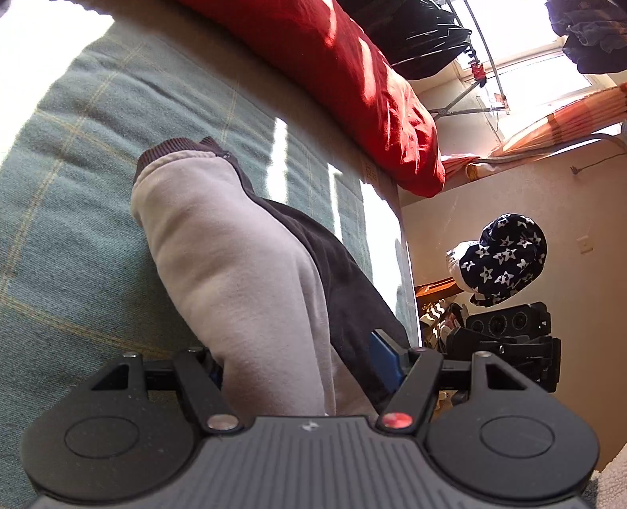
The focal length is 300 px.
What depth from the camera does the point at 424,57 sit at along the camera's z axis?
1227mm

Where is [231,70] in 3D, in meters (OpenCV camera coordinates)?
(-0.124, -0.282, 0.376)

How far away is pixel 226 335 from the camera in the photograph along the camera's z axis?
0.340ft

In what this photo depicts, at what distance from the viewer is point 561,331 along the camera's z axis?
1084 mm

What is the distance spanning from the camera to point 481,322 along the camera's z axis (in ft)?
0.96

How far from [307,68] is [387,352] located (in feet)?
1.71

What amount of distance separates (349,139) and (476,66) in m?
2.06

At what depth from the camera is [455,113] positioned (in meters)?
1.93

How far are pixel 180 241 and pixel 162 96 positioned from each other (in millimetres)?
250

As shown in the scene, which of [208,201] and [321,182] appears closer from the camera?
[208,201]

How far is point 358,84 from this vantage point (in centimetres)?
52.5

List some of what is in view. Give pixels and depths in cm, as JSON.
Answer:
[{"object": "star-patterned cloth", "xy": [504, 259], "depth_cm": 90.2}, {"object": "sweatshirt", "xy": [241, 275], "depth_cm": 11.2}, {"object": "green checked bedspread", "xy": [74, 219], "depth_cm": 16.8}]

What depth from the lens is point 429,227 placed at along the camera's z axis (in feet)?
5.79

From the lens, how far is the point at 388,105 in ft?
2.16

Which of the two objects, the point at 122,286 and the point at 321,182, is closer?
the point at 122,286

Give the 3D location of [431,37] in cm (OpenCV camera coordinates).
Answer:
(68.0, -125.1, 126.7)

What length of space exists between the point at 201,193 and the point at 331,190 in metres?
0.40

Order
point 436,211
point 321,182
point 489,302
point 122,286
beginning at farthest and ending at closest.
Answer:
point 436,211
point 489,302
point 321,182
point 122,286
